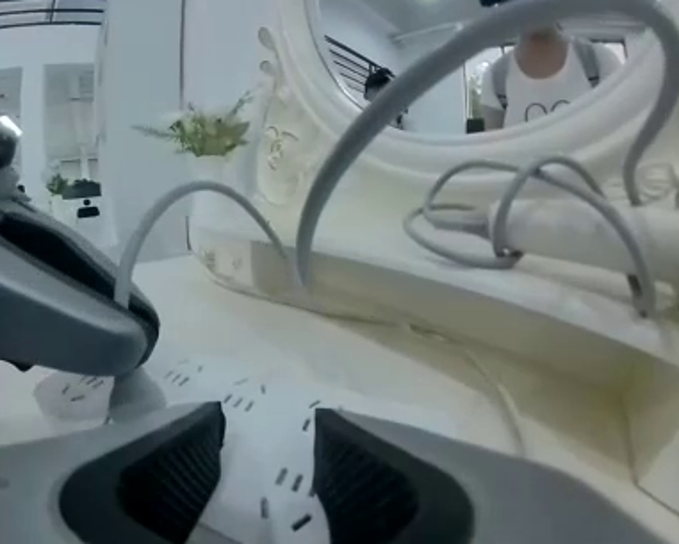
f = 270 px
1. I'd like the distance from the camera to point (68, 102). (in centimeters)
168.5 cm
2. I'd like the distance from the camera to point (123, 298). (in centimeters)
8.7 cm
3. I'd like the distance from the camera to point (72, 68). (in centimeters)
146.9 cm
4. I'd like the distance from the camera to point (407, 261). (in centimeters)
18.0 cm
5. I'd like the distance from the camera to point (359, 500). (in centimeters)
7.7 cm
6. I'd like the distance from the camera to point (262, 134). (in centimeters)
41.9 cm
